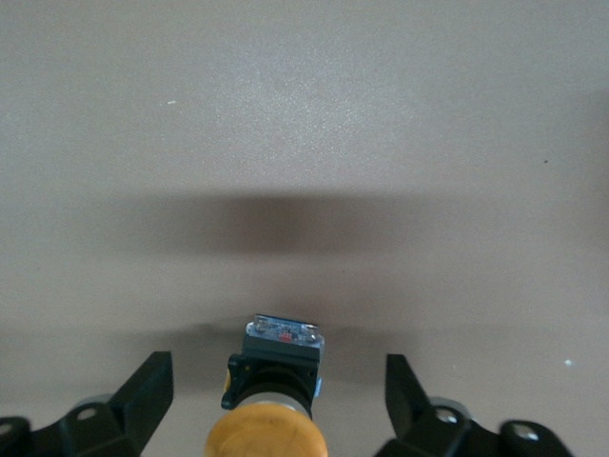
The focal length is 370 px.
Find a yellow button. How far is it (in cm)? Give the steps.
Pixel: (270, 434)
Opposite edges: (211, 429), (318, 429)
Span in pixels = 318 - 211 = 107 px
Actual span ≈ 3.3 cm
Depth = focal length * actual span / span in pixels = 370 * 3.3 / 107 = 11.4 cm
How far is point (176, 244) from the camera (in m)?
0.179
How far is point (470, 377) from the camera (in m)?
0.192
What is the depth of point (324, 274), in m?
0.183
